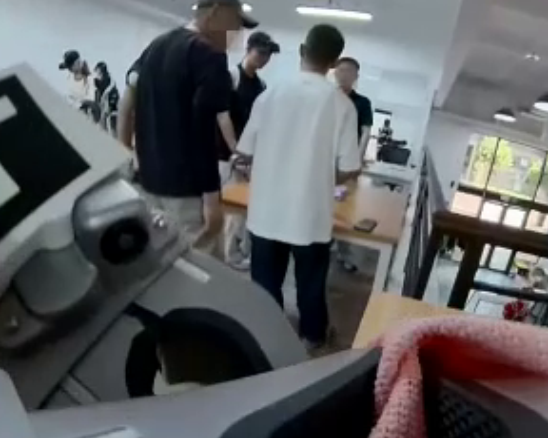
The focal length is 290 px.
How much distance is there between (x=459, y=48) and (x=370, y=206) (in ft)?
6.253

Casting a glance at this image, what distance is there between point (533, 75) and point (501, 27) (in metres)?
1.693

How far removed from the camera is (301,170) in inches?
50.53

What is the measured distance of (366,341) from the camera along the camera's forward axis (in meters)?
0.660

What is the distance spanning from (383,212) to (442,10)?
4.258 meters

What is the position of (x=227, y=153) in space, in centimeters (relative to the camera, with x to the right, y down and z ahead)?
(-29.9, -40.0, 186.2)

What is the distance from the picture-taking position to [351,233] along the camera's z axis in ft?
4.379

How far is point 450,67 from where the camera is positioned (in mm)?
2712

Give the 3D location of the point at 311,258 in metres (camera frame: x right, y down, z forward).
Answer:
(0.174, 0.191, 1.417)

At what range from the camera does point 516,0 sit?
7.448ft

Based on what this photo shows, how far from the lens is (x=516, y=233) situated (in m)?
0.717

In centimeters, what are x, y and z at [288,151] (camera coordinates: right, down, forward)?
(5.5, -29.9, 129.7)

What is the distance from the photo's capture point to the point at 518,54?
10.840 ft

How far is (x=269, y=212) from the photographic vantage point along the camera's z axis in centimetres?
139.8

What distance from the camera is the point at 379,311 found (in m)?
0.765
